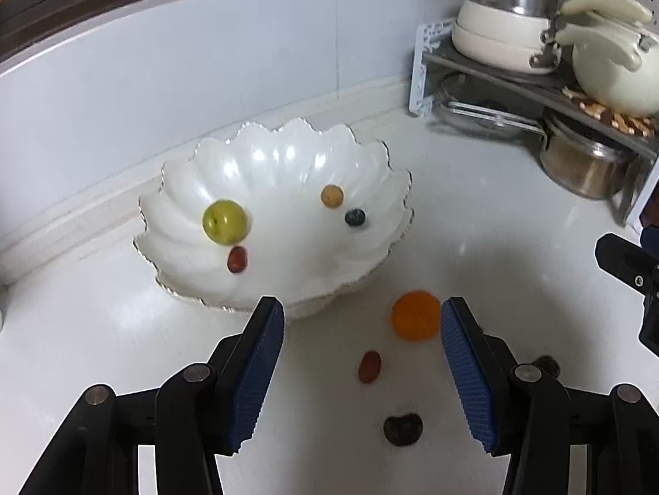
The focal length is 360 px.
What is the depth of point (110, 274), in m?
0.343
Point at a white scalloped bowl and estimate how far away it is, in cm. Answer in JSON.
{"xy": [305, 254], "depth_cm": 37.0}
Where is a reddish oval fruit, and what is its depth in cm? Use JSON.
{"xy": [370, 365], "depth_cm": 27.6}
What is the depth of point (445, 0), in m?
0.564
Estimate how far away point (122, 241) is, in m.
0.381
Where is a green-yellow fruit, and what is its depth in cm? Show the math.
Location: (224, 217)
Endpoints: (225, 199), (225, 244)
Size in pixels = 244 - 199 = 45 px
True size ~ 4.6 cm
Distance = focal length * true size / size in pixels = 360 * 4.6 / 45 = 36.8 cm
